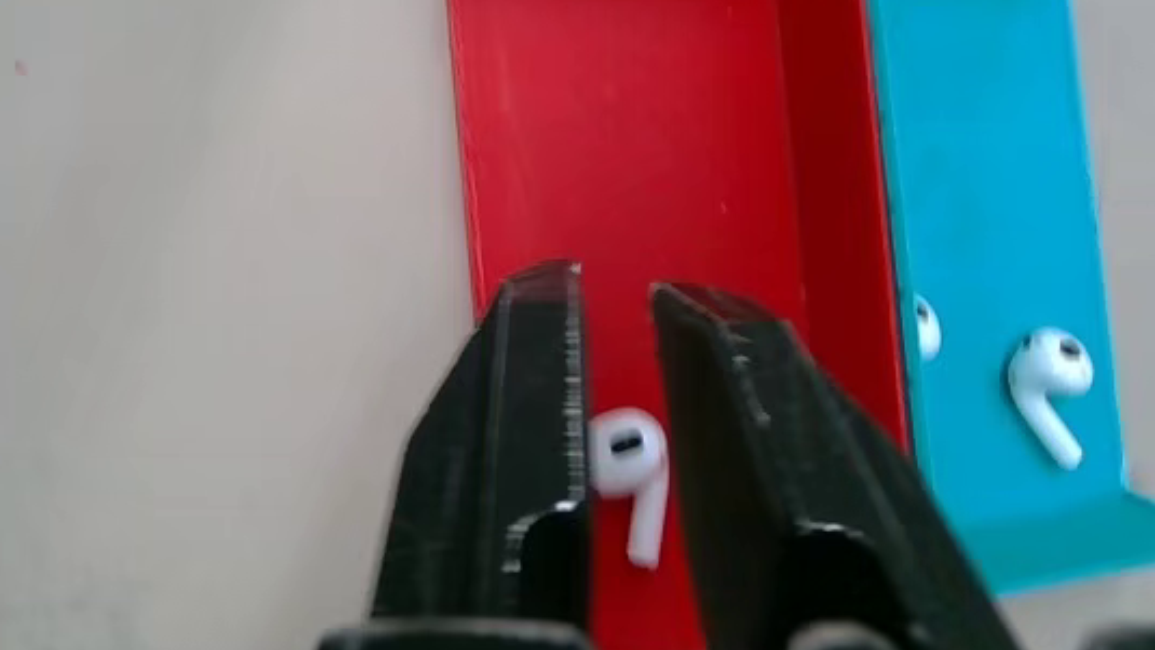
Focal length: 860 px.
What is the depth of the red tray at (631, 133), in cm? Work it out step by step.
Real size ~ 7.7 cm
Endpoints: (462, 148), (875, 112)
Size in pixels = sqrt((875 - 462)**2 + (148 - 112)**2) = 415 px
Depth = focal length * real size / size in pixels = 860 * 7.7 / 415 = 16.0 cm
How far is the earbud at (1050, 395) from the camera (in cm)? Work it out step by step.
Real size ~ 2.6 cm
Endpoints: (1050, 329), (1050, 454)
Size in pixels = 454 - 329 = 125 px
Depth = focal length * real size / size in pixels = 860 * 2.6 / 125 = 17.9 cm
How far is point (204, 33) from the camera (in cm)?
16.1
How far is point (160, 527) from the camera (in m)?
0.152
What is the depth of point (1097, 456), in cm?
18.3
